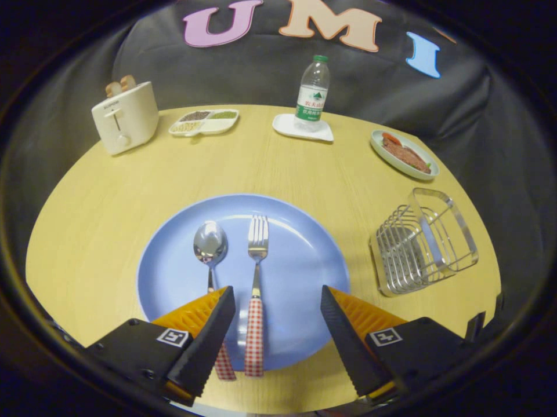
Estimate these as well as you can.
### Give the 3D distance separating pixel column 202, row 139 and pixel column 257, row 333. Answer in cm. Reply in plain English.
Pixel column 257, row 333 lies at a distance from pixel column 202, row 139 of about 40.7 cm.

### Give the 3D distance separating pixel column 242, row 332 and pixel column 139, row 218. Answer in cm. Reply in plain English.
Pixel column 139, row 218 lies at a distance from pixel column 242, row 332 of about 22.0 cm.

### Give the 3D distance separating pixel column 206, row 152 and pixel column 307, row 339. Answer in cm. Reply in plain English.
Pixel column 307, row 339 lies at a distance from pixel column 206, row 152 of about 37.3 cm.

